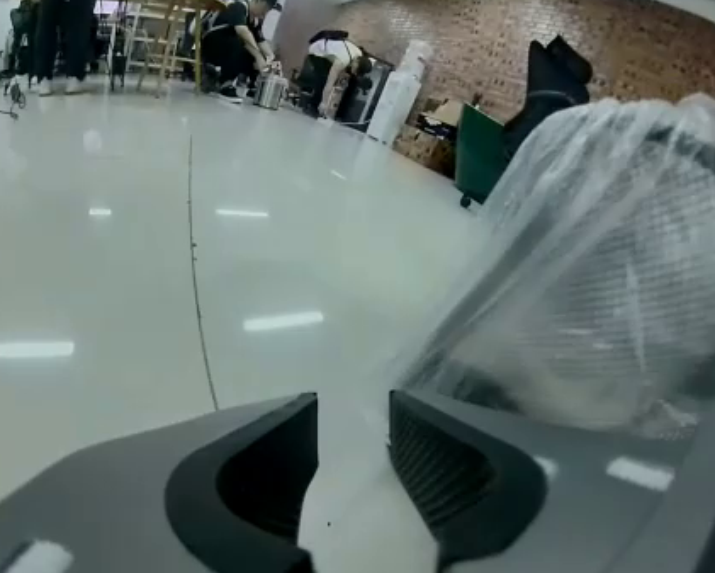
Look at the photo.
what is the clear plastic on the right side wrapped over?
something with a dark mesh-like surface
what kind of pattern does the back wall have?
It has a brown and reddish brick pattern.
which one is more distant the surface at (245, 191) or the green bin at pixel (479, 152)
Reply in plain English.
I think the green bin at pixel (479, 152).
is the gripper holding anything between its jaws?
no, it's empty
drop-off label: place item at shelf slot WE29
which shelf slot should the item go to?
slot WE29
Quick one: depth of the surface at (265, 295)? Reply in plain English.
309 mm.
Please estimate how far the surface at (374, 329) lies from the green bin at pixel (479, 152). Reply in plain English.
About 1908 mm.
